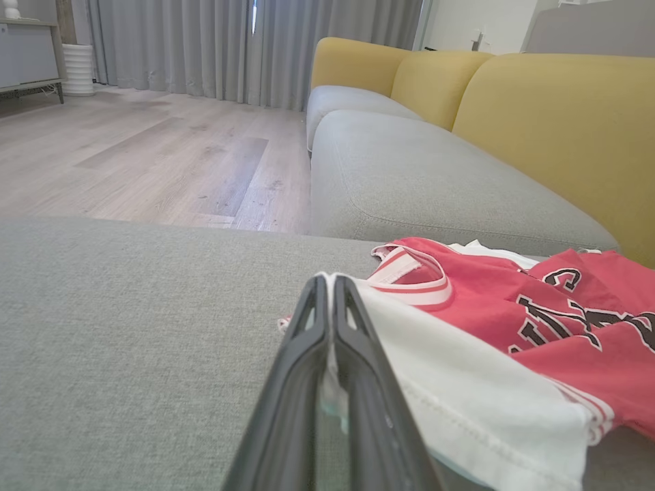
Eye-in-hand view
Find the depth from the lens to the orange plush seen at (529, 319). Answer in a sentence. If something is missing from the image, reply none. none
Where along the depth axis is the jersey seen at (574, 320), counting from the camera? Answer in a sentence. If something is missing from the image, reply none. In camera coordinates, the jersey seen at (574, 320) has a depth of 22.8cm.
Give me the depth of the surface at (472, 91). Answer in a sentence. In camera coordinates, the surface at (472, 91) has a depth of 140.4cm.
